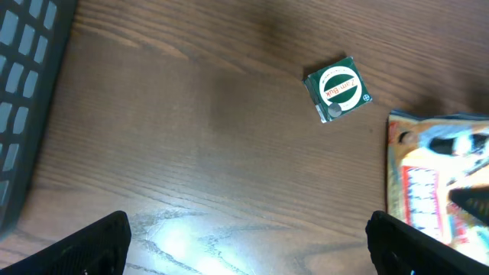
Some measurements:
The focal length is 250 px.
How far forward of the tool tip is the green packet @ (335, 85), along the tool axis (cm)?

About 23.3 centimetres

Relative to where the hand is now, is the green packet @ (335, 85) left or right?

Right

